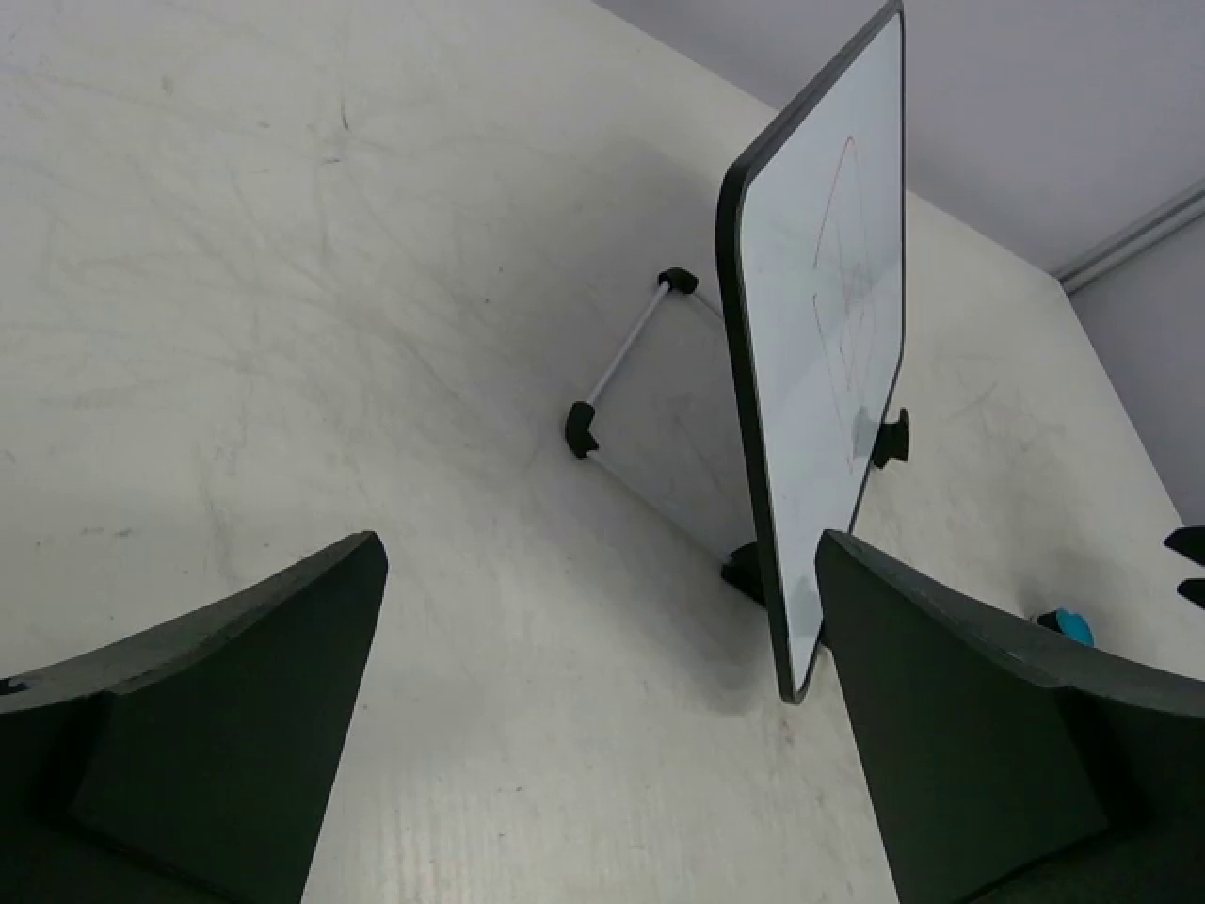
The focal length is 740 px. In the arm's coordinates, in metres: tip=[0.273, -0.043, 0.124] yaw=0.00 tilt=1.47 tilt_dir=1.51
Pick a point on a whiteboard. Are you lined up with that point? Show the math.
Whiteboard: pixel (810, 225)
Spot straight below the gripper: (404, 687)
Error right in the picture ~ 0.077 m
Error up in the picture ~ 0.136 m
Picture right, in the arm's axes = (cos(yaw), sin(yaw)) = (cos(0.00), sin(0.00)) = (1.000, 0.000)
Picture up, in the arm's axes = (-sin(yaw), cos(yaw)) = (0.000, 1.000)
Move = error right * picture right + error up * picture up = 0.077 * (1.000, 0.000) + 0.136 * (0.000, 1.000) = (0.077, 0.136) m
New position = tip + move = (0.273, -0.043) + (0.077, 0.136) = (0.350, 0.093) m
Distance to move = sqrt(0.077**2 + 0.136**2) = 0.156 m
Lined up (within 0.02 m)? 0.156 >= 0.02, so no
